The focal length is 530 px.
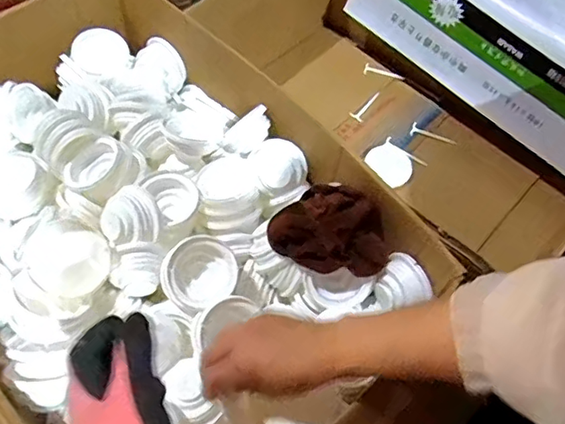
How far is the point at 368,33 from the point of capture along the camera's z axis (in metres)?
1.123

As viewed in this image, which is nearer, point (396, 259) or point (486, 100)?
point (396, 259)

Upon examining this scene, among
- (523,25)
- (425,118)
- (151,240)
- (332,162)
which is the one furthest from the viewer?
(425,118)

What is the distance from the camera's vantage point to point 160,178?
66.1cm

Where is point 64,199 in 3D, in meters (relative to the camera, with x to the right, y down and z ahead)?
(-0.274, -0.016, 0.665)

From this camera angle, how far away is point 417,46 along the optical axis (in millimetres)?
1052

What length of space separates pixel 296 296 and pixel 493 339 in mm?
320

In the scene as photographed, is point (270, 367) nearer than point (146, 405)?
No

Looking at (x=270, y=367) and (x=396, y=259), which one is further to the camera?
(x=396, y=259)

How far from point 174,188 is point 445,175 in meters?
0.589

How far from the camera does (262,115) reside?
0.727 meters

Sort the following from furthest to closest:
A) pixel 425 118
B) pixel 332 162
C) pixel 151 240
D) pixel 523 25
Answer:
pixel 425 118 → pixel 523 25 → pixel 332 162 → pixel 151 240

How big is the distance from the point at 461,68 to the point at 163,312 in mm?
739

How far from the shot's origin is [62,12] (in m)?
0.825

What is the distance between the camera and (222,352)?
1.491 feet

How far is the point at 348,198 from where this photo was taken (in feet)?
2.042

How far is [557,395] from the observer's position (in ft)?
1.155

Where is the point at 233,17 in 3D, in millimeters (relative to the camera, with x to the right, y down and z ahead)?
(-107, -426, 1160)

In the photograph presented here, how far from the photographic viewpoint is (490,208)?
1.033 metres

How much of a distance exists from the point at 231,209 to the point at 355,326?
27.6 centimetres

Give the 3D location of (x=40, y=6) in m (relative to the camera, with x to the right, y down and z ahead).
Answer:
(-0.375, -0.319, 0.821)

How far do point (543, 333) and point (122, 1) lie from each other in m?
0.735

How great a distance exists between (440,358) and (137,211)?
37.9 centimetres
